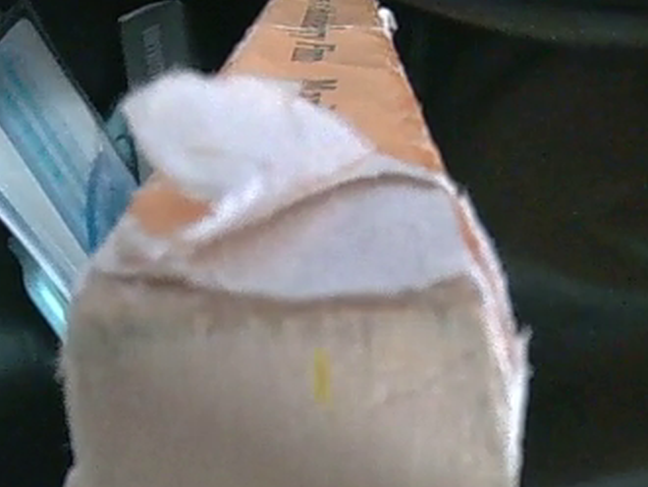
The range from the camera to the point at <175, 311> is 46 millimetres.
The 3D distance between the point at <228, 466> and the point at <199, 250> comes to 14 millimetres.
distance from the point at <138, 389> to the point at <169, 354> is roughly 3 millimetres
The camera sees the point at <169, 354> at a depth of 46 millimetres.
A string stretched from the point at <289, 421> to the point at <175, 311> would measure 10 millimetres.
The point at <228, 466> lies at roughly 47 millimetres from the camera.
